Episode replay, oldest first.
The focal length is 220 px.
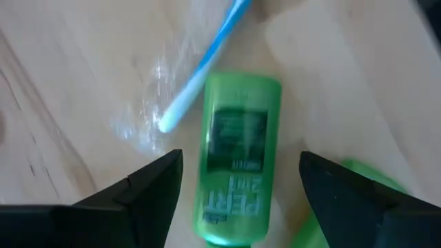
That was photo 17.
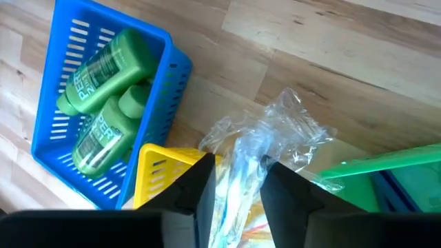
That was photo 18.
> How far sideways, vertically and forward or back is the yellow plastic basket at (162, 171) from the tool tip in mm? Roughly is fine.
Left: 55mm, down: 33mm, forward: 48mm
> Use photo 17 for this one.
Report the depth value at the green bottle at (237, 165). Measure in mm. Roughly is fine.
94mm
